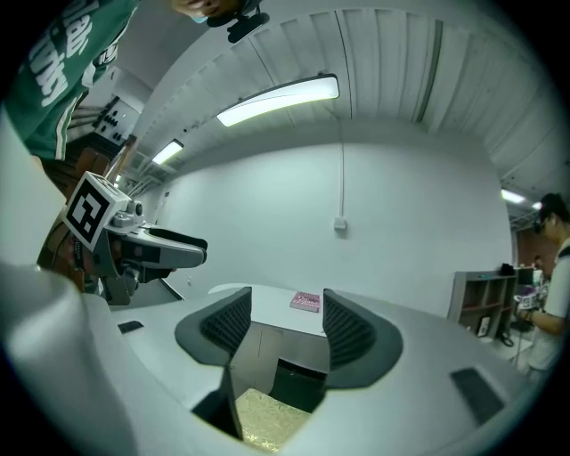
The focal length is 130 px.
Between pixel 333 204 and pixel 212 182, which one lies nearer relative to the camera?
pixel 333 204

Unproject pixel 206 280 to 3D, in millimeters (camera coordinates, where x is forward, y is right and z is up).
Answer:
(1379, -937, -640)

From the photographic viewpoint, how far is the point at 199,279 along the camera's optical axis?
1430 millimetres

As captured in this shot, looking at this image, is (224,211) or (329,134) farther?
(224,211)

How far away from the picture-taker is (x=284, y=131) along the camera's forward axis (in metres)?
1.461

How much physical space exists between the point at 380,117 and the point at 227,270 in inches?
90.90

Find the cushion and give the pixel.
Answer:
(267, 417)

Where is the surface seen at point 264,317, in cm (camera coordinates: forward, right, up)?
(51.5, -9.3, -40.1)

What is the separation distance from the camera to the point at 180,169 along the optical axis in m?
2.506

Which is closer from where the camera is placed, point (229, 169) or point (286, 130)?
point (286, 130)

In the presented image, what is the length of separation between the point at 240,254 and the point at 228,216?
471 millimetres

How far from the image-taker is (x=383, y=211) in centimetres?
87.8

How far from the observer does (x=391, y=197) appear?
0.871m

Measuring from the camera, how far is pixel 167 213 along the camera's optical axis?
2.229 meters

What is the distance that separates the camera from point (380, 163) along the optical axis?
954 millimetres

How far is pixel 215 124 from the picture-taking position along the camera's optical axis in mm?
1493

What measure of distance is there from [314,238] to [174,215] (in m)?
2.526

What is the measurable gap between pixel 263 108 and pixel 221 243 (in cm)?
140.9
